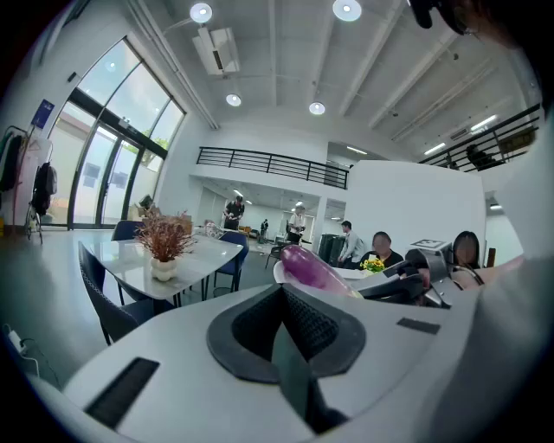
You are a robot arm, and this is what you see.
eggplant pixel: (307, 266)
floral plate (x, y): floral plate not visible
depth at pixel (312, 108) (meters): 3.53
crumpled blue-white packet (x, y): crumpled blue-white packet not visible
